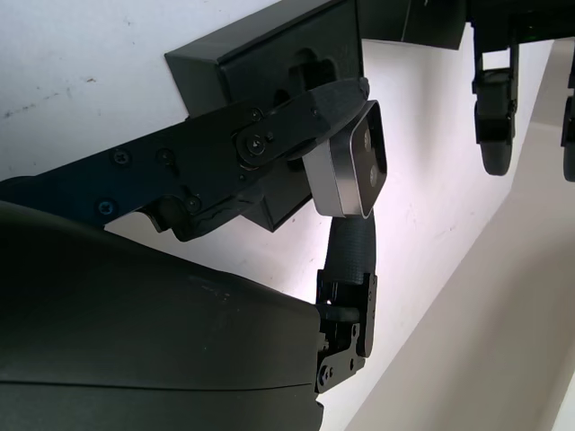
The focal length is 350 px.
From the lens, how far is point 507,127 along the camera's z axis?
0.260 m

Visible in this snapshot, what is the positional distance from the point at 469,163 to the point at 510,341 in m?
0.627

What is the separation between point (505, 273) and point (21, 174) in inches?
44.64

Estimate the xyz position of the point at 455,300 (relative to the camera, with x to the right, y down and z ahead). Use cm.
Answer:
(43.6, 23.0, 95.8)

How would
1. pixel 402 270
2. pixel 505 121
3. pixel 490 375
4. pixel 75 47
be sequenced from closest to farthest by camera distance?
pixel 75 47 → pixel 505 121 → pixel 402 270 → pixel 490 375

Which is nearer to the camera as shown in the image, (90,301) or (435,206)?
(90,301)

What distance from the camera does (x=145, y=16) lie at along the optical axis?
0.135 meters

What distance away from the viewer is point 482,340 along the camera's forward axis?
0.907m

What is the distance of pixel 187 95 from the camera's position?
15.1 centimetres

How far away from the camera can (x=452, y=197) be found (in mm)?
529

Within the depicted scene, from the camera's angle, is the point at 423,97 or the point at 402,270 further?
the point at 402,270

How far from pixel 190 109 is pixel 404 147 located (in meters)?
0.241

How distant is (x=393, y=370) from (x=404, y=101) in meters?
0.704

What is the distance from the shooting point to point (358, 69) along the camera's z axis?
180mm

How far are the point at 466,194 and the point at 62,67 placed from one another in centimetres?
58.9

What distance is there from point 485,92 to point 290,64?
17.2 cm

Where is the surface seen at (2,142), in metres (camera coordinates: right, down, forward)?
(-0.099, -0.025, 0.118)

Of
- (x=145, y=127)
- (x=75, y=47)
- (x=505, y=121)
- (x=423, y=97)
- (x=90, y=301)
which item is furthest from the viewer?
(x=423, y=97)

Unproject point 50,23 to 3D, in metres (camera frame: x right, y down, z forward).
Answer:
(-0.081, -0.064, 0.116)

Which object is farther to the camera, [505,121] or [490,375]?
[490,375]

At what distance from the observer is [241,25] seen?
6.01 inches

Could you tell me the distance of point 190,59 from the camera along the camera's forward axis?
0.434 feet

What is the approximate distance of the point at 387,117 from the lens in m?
0.296
